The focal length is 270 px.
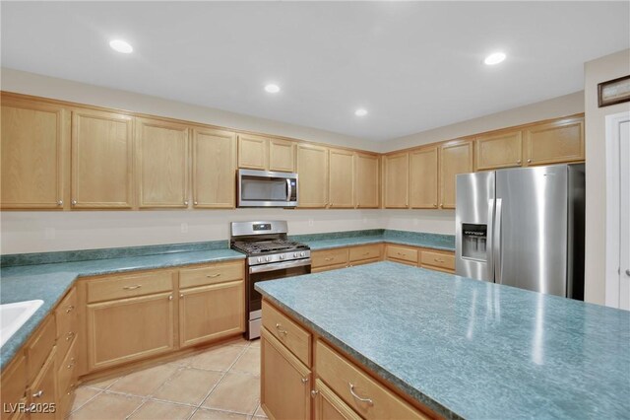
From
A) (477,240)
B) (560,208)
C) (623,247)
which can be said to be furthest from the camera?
(477,240)

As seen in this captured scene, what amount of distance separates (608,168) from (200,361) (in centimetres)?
374

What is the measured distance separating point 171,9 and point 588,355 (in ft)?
8.14

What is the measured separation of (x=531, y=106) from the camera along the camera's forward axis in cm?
306

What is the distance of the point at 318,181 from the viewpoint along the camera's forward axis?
3.93 m

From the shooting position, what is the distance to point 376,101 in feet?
9.77

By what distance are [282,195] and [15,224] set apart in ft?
8.07

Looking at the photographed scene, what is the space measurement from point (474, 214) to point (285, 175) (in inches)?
88.3

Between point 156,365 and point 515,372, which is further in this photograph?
point 156,365

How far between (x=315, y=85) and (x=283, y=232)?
6.36ft

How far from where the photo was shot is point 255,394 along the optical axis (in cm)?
214

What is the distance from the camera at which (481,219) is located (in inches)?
115

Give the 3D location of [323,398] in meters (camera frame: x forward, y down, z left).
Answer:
(1.17, 0.80, -0.04)

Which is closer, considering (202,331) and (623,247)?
(623,247)

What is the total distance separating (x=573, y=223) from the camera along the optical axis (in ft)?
7.72

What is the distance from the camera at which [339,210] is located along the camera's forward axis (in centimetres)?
445

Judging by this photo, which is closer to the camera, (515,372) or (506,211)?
(515,372)

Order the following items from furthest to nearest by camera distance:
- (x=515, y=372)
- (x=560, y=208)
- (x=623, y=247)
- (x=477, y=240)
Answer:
(x=477, y=240), (x=560, y=208), (x=623, y=247), (x=515, y=372)

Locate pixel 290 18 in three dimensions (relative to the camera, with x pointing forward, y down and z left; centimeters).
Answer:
(166, -116, 15)

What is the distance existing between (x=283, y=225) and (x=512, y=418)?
3287mm

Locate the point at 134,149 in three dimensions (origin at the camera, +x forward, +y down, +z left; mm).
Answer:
(2662, -588, 1755)

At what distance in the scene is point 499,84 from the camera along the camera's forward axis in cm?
254

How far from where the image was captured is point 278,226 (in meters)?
3.73
